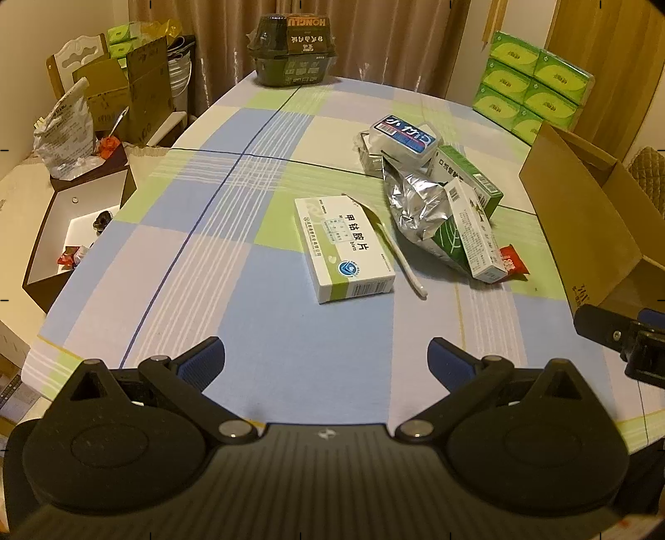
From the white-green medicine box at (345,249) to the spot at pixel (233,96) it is 19.4 inches.
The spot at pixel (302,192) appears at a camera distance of 14.9 inches.
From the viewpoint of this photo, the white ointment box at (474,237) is 11.8 inches away.
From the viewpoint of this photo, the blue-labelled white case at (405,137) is 14.8 inches away.
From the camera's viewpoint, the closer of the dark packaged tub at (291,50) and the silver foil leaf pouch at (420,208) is the silver foil leaf pouch.
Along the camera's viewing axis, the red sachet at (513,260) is 12.5 inches out.
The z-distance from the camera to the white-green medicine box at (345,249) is 11.3 inches.
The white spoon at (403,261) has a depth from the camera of 12.4 inches.
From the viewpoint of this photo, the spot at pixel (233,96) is 22.4 inches away.
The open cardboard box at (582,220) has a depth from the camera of 11.6 inches.
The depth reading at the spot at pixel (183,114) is 50.0 inches.
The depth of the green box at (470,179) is 14.0 inches.
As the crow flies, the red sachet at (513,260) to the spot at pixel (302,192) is 10.7 inches.
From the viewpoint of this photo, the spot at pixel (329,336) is 10.1 inches away.
